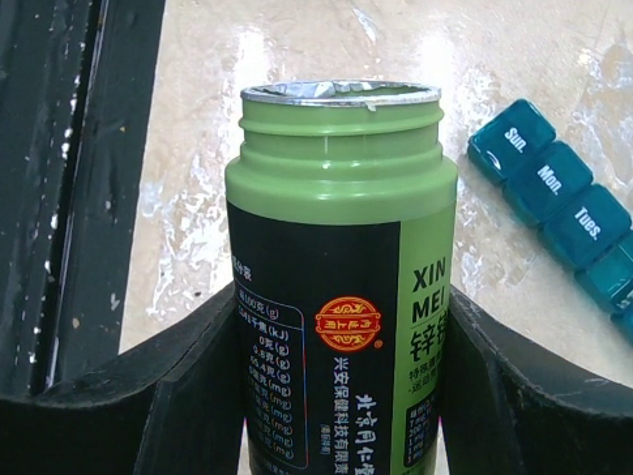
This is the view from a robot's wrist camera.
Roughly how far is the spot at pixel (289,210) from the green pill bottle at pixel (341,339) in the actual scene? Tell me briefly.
About 0.027 metres, straight-line.
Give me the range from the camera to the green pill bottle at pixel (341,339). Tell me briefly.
0.098 metres.
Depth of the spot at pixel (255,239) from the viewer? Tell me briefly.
Close to 0.099 metres.
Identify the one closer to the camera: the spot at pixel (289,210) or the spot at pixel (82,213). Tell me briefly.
The spot at pixel (289,210) is closer.
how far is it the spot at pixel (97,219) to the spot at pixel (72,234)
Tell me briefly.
They're about 0.015 metres apart.
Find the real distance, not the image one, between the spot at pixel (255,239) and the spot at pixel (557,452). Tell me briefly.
Somewhere around 0.062 metres.
